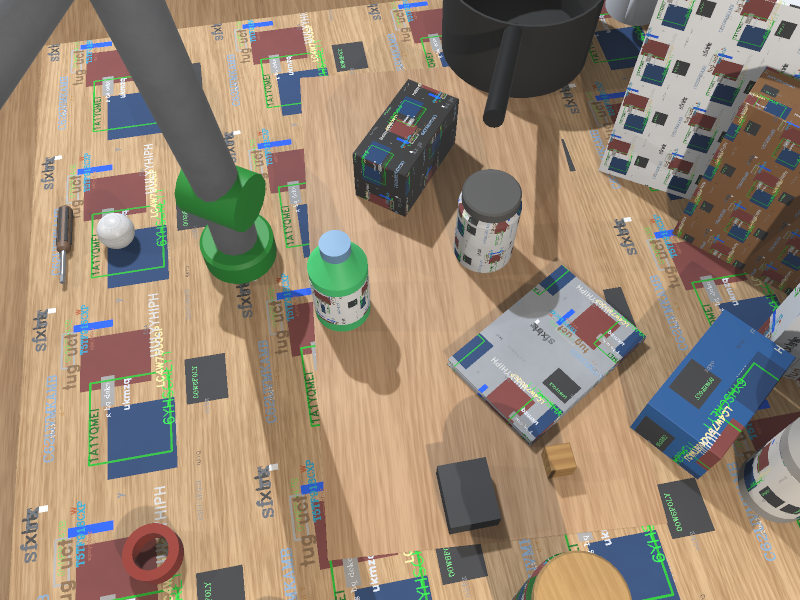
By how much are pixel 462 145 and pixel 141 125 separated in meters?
0.399

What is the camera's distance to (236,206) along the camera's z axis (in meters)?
0.724

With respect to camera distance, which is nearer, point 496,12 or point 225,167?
point 225,167

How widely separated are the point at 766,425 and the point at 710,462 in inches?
4.22

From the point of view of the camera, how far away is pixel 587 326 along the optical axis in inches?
31.38

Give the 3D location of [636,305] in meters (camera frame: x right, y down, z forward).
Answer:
(0.255, 0.006, 0.823)

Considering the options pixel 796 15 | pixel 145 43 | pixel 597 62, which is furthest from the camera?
pixel 597 62

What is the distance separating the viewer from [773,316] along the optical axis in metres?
0.756

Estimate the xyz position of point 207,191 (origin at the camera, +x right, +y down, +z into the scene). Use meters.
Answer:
(-0.179, -0.101, 0.712)

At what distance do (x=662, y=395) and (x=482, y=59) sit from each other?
46.8 cm

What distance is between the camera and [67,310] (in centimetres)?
81.9

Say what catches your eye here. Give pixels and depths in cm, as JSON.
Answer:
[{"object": "book", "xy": [545, 353], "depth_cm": 78.1}, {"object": "screwdriver", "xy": [64, 236], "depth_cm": 84.9}]

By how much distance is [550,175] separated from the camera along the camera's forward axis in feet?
2.988

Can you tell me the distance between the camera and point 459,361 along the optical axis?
0.777 meters

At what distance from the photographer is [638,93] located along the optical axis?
0.798 metres

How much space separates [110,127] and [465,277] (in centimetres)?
48.3

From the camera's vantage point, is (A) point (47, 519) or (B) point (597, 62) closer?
(A) point (47, 519)

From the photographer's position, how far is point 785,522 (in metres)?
0.707
